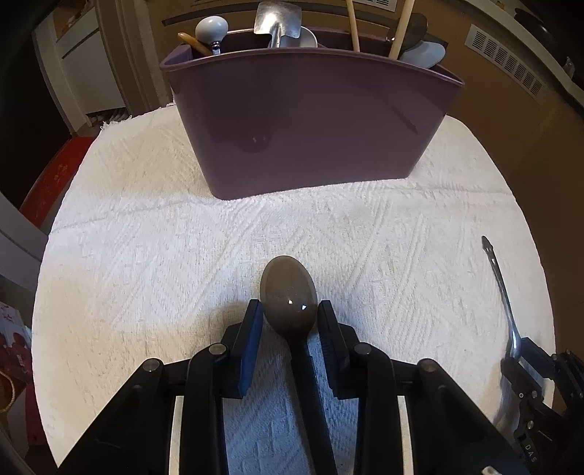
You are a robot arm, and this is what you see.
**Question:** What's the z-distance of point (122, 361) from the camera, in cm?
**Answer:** Around 10.4 cm

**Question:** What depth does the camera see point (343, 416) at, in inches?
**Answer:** Around 4.0 in

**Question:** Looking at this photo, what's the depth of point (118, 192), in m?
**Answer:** Around 0.160 m

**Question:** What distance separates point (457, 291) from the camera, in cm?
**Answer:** Around 13.5 cm

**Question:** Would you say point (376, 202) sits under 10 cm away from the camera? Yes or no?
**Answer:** No

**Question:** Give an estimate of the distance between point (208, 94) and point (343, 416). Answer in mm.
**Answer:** Around 183 mm

